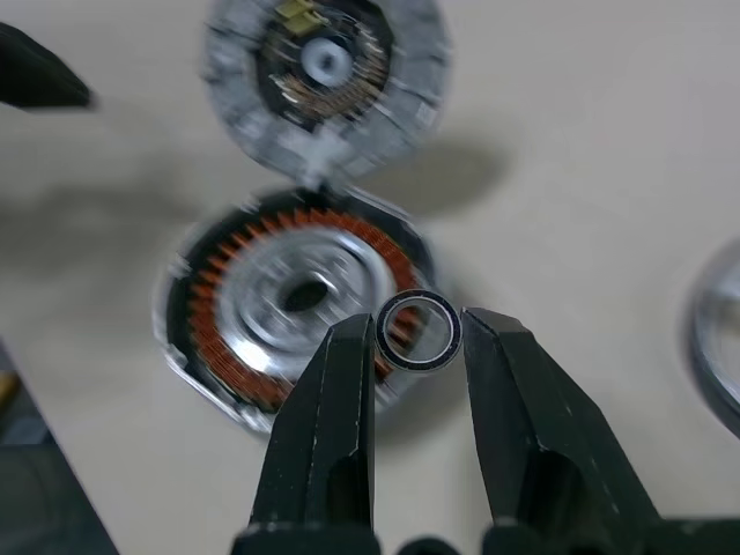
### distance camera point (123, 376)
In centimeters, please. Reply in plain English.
From the lens, point (123, 376) is about 16.5 centimeters away.

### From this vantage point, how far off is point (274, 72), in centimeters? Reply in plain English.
In this image, the depth of point (274, 72) is roughly 17.3 centimeters.

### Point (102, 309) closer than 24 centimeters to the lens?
Yep.

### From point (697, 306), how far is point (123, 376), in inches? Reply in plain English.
In the real scene, point (697, 306) and point (123, 376) are separated by 8.2 inches, point to point.

